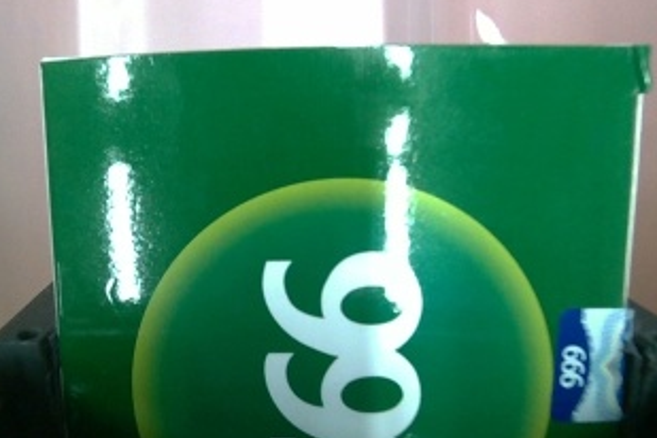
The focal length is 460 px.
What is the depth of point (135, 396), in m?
0.07
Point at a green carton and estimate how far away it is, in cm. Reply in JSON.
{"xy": [341, 213], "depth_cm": 6.2}
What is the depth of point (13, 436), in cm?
7.1
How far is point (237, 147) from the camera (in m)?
0.06
